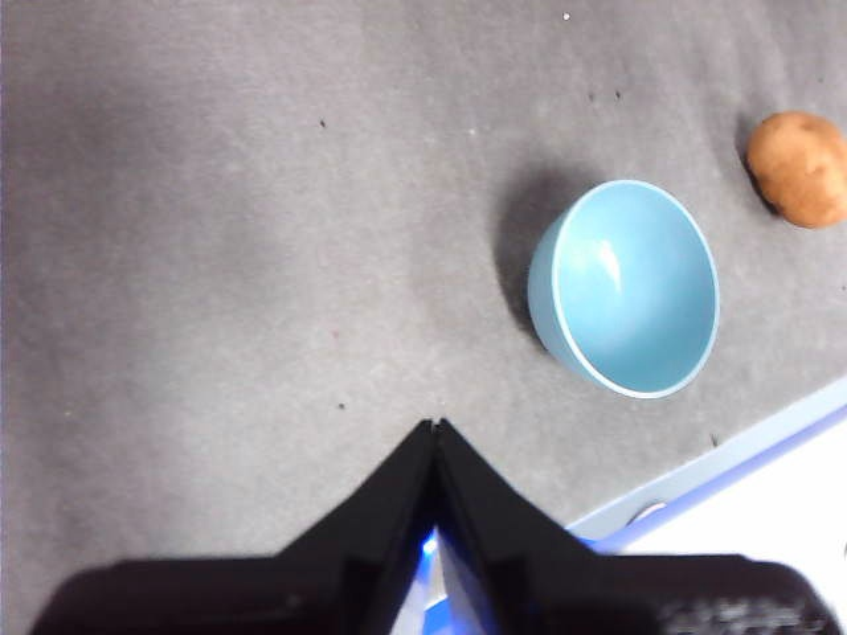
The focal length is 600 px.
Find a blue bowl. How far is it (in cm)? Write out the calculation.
Location: (626, 286)
Opposite edges: (543, 235), (715, 339)
Size in the image = √((715 − 543)² + (339 − 235)²) = 201 px
Actual size ≈ 11.9 cm
Depth = focal length × actual size / size in the image = 600 × 11.9 / 201 = 35.5 cm
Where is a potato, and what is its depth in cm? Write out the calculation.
Location: (800, 167)
Opposite edges: (795, 111), (795, 224)
Size in the image = 224 − 111 = 113 px
Actual size ≈ 8.2 cm
Depth = focal length × actual size / size in the image = 600 × 8.2 / 113 = 43.5 cm
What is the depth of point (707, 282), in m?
0.355
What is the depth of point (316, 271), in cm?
30.7
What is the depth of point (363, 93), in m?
0.330
